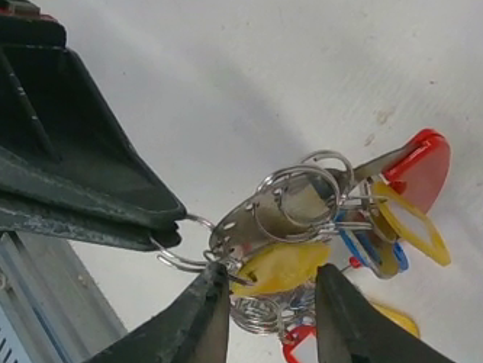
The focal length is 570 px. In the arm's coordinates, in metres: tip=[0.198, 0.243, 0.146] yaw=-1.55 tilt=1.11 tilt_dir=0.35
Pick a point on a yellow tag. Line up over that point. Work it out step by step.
Yellow tag: pixel (283, 266)
Spot straight below the gripper: (430, 278)
Offset right in the picture ≈ -0.011 m
Offset up in the picture ≈ 0.002 m
Picture right, in the arm's axes = (cos(yaw), sin(yaw)) = (cos(-1.55), sin(-1.55)) = (0.021, -1.000)
Picture up, in the arm's axes = (-sin(yaw), cos(yaw)) = (1.000, 0.021)
Move = offset right × picture right + offset up × picture up = -0.011 × (0.021, -1.000) + 0.002 × (1.000, 0.021) = (0.002, 0.011) m
Target = tip + move = (0.198, 0.243) + (0.002, 0.011) = (0.200, 0.254) m
Length of the move = √(0.002² + 0.011²) = 0.011 m
Lined up to begin with (within 0.02 m)? 0.011 < 0.02, so yes
